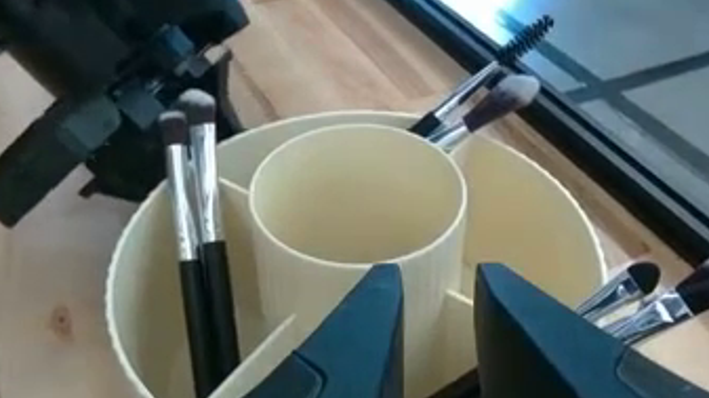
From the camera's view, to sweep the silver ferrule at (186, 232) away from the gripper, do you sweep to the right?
no
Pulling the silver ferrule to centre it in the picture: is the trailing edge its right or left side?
left
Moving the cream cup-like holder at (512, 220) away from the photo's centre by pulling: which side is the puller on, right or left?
right
